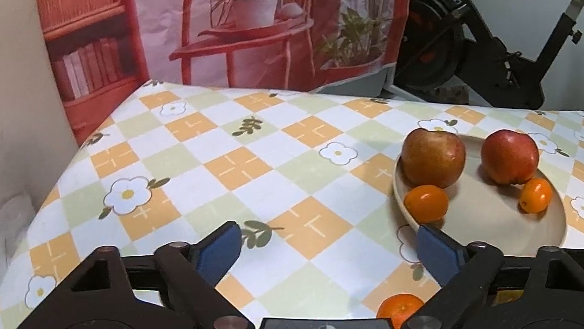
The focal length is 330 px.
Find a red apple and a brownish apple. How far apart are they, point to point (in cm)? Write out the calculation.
Red apple: at (508, 152), depth ≈ 31.1 cm
Brownish apple: at (433, 156), depth ≈ 29.7 cm
Offset across the image ≈ 9.3 cm
Depth offset = 31.1 - 29.7 = 1.4 cm
Straight-line distance = √(offset across the image² + depth offset²) = √(9.3² + 1.4²) = 9.4 cm
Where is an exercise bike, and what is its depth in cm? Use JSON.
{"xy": [435, 49], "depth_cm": 131.4}
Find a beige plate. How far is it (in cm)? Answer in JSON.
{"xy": [484, 212], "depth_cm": 30.6}
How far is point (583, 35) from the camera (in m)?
1.03
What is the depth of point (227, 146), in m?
0.37
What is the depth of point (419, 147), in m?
0.30
